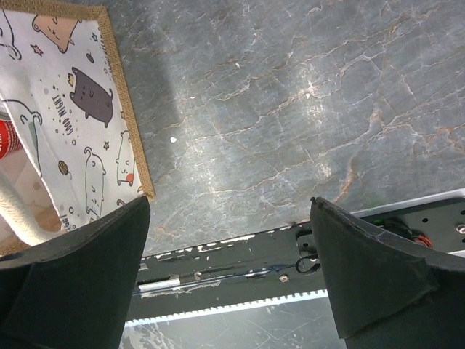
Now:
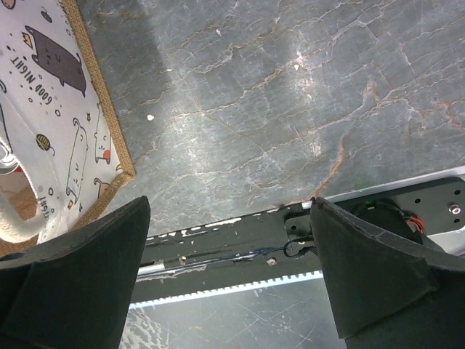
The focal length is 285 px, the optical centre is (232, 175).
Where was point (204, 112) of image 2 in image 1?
[223, 135]
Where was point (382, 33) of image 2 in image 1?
[385, 66]
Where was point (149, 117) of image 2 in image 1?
[172, 139]
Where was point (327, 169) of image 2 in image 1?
[337, 188]
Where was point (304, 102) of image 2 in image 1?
[315, 126]
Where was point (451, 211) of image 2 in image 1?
[458, 230]
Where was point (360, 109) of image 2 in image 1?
[367, 133]
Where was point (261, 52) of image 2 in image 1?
[276, 82]
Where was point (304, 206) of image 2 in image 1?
hidden
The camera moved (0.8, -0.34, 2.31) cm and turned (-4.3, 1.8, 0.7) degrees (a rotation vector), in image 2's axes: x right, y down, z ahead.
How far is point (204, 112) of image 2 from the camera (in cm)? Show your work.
Match in image 1: (223, 135)
Lens distortion: small
With the camera's turn undone = (223, 135) rotated by (4.3, -1.8, -0.7) degrees = (213, 113)
Shift in x = 213 − 204 = 9 px, too small to triangulate
Depth by eye ≈ 29.6 cm
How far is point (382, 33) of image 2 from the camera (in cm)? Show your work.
Match in image 1: (385, 66)
Lens distortion: small
With the camera's turn undone = (385, 66) rotated by (4.3, -1.8, -0.7) degrees = (377, 41)
Shift in y = 41 − 33 = 8 px, too small to triangulate
Depth by eye ≈ 24.9 cm
